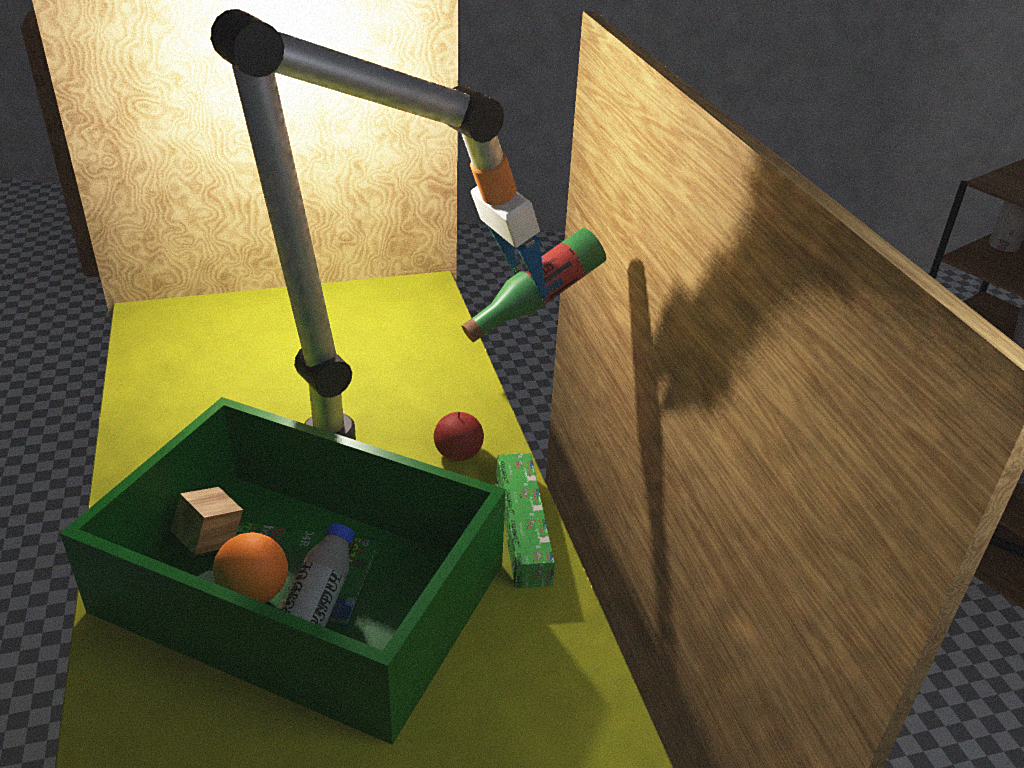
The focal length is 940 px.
Checking: how far is the box @ (525,522) from my camera right now (m)? Just the number. 1.11
How far is point (557,352) from where the picture was taken (m)? Just the number. 1.86
How far is the bottle @ (321,577) from where the picture was taken (m)? Just the number. 0.99
